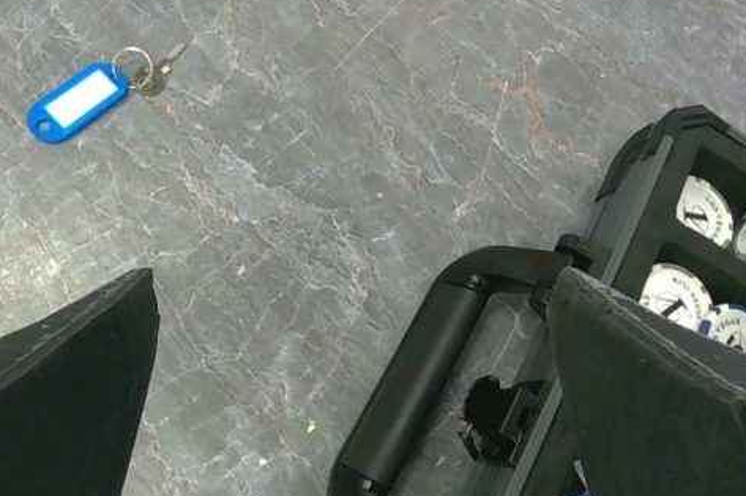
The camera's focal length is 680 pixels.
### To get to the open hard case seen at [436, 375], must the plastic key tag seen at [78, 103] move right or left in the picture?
right

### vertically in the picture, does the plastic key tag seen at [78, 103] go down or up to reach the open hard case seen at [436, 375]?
down

